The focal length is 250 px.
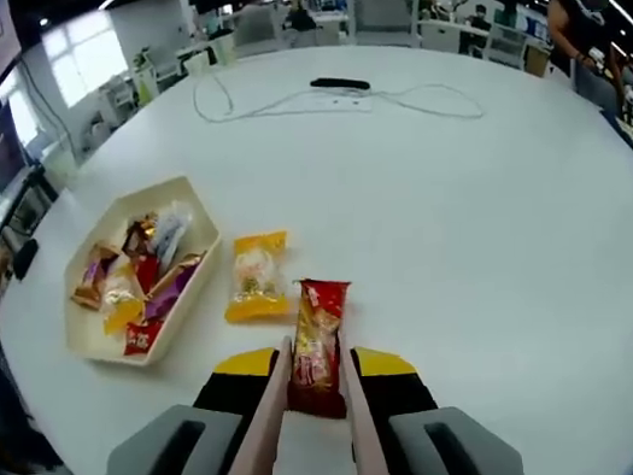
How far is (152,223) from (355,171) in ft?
0.740

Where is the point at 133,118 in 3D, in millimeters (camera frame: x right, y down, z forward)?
(-585, -376, 595)

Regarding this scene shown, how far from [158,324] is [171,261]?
62 millimetres

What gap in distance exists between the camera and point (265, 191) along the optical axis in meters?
0.260

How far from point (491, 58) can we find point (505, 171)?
8.289ft

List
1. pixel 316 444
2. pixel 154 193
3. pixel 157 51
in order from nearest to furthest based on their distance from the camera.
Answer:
pixel 316 444 < pixel 154 193 < pixel 157 51

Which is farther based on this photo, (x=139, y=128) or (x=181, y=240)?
(x=139, y=128)

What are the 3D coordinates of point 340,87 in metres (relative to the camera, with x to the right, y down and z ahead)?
(0.043, -0.266, 0.397)

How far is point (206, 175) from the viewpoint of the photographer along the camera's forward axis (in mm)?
296

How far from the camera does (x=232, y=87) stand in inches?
20.89

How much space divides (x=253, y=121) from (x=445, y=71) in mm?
489

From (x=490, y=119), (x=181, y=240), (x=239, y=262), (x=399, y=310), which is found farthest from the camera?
(x=490, y=119)

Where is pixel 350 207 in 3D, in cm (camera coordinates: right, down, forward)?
(3.1, -2.7, 23.1)

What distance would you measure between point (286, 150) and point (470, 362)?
0.293 metres

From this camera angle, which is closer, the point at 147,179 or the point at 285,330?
the point at 285,330

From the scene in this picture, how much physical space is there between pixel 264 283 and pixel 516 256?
213mm

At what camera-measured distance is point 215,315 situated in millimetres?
180

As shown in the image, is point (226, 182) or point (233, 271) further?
point (226, 182)

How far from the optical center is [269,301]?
16.7 centimetres

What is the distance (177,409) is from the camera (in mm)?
54

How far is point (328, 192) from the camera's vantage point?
0.808ft

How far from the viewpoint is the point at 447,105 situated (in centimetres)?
34.9

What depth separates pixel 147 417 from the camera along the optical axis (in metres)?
0.128
